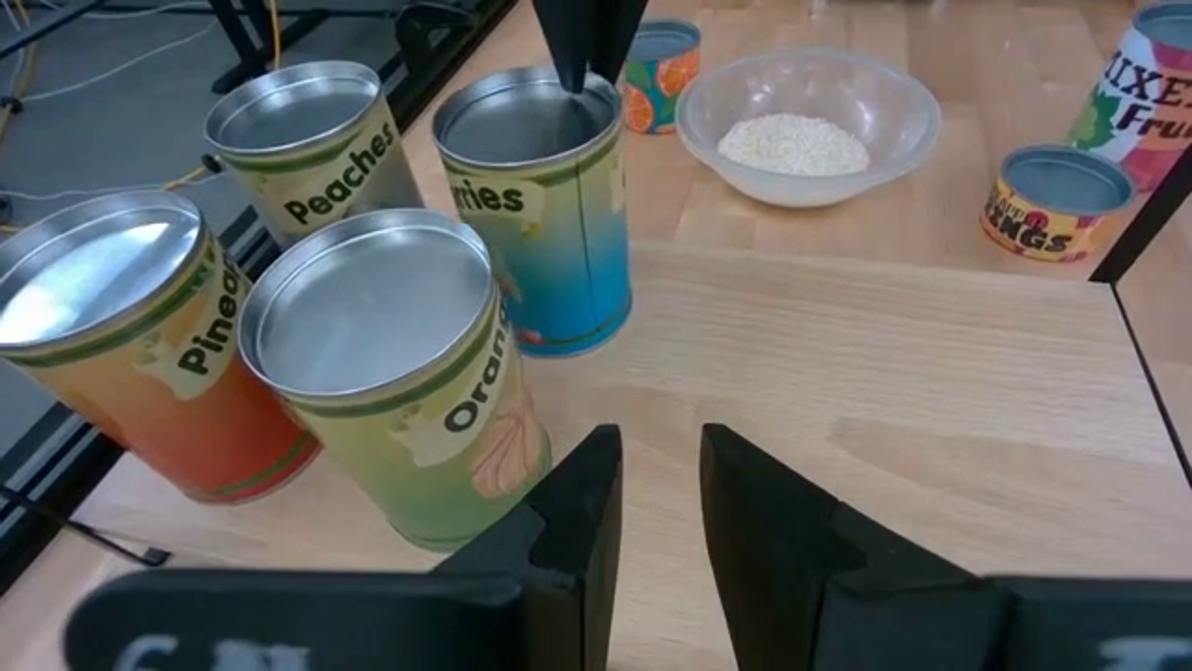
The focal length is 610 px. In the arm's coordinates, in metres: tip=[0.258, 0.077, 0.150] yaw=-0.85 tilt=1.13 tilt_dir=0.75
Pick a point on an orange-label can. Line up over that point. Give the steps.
Orange-label can: pixel (403, 383)
Going straight down, the gripper lands at: (658, 648)
Gap right in the image ~ -0.057 m
Gap up in the image ~ 0.029 m
Image right, in the arm's axes = (cos(yaw), sin(yaw)) = (cos(-0.85), sin(-0.85)) = (0.660, -0.751)
Image up, in the arm's axes = (-sin(yaw), cos(yaw)) = (0.751, 0.660)
Move = gap right * image right + gap up * image up = -0.057 * (0.660, -0.751) + 0.029 * (0.751, 0.660) = (-0.016, 0.062) m
Target = tip + move = (0.258, 0.077) + (-0.016, 0.062) = (0.242, 0.139) m
Length of the move = sqrt((-0.016)**2 + 0.062**2) = 0.064 m
Lined up to begin with (within 0.02 m)? 0.064 >= 0.02, so no
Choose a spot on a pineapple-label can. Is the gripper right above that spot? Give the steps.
Pineapple-label can: pixel (116, 345)
Going straight down, the gripper lands at: (658, 648)
Gap right in the image ~ -0.149 m
Gap up in the image ~ 0.053 m
Image right, in the arm's axes = (cos(yaw), sin(yaw)) = (cos(-0.85), sin(-0.85)) = (0.660, -0.751)
Image up, in the arm's axes = (-sin(yaw), cos(yaw)) = (0.751, 0.660)
Move = gap right * image right + gap up * image up = -0.149 * (0.660, -0.751) + 0.053 * (0.751, 0.660) = (-0.059, 0.147) m
Target = tip + move = (0.258, 0.077) + (-0.059, 0.147) = (0.199, 0.224) m
Length of the move = sqrt((-0.059)**2 + 0.147**2) = 0.158 m
Lined up (within 0.02 m)? 0.158 >= 0.02, so no
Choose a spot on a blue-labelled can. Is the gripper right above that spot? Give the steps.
Blue-labelled can: pixel (557, 233)
Going straight down, the gripper lands at: (658, 648)
Gap right in the image ~ -0.028 m
Gap up in the image ~ 0.112 m
Image right, in the arm's axes = (cos(yaw), sin(yaw)) = (cos(-0.85), sin(-0.85)) = (0.660, -0.751)
Image up, in the arm's axes = (-sin(yaw), cos(yaw)) = (0.751, 0.660)
Move = gap right * image right + gap up * image up = -0.028 * (0.660, -0.751) + 0.112 * (0.751, 0.660) = (0.066, 0.095) m
Target = tip + move = (0.258, 0.077) + (0.066, 0.095) = (0.324, 0.172) m
Length of the move = sqrt(0.066**2 + 0.095**2) = 0.116 m
Lined up (within 0.02 m)? 0.116 >= 0.02, so no
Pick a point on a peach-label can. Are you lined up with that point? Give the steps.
Peach-label can: pixel (308, 142)
Going straight down, the gripper lands at: (658, 648)
Gap right in the image ~ -0.117 m
Gap up in the image ~ 0.139 m
Image right, in the arm's axes = (cos(yaw), sin(yaw)) = (cos(-0.85), sin(-0.85)) = (0.660, -0.751)
Image up, in the arm's axes = (-sin(yaw), cos(yaw)) = (0.751, 0.660)
Move = gap right * image right + gap up * image up = -0.117 * (0.660, -0.751) + 0.139 * (0.751, 0.660) = (0.027, 0.180) m
Target = tip + move = (0.258, 0.077) + (0.027, 0.180) = (0.285, 0.257) m
Length of the move = sqrt(0.027**2 + 0.180**2) = 0.182 m
Lined up (within 0.02 m)? 0.182 >= 0.02, so no
